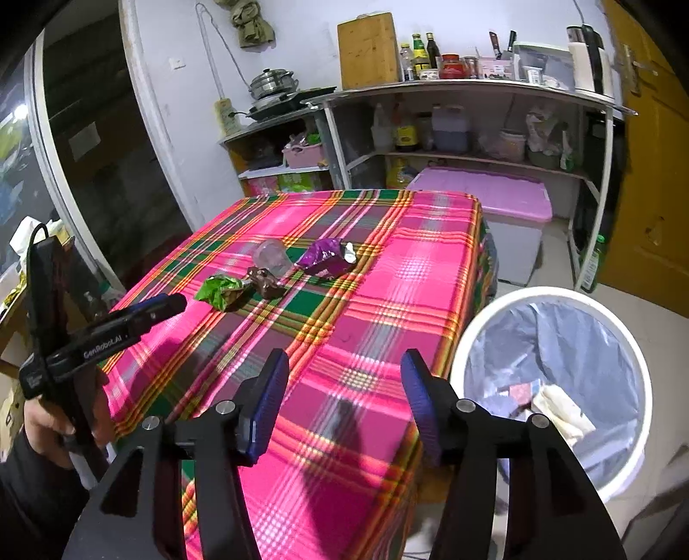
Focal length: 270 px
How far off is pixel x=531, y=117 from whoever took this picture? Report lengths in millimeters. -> Approx. 599mm
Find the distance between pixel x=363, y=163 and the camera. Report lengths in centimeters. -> Approx. 114.8cm
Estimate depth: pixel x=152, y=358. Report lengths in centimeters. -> Approx. 26.9cm
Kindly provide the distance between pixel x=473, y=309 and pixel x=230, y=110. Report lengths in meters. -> Approx. 1.572m
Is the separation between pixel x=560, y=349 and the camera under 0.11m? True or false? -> False
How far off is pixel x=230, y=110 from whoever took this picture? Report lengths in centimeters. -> Approx. 115.3cm
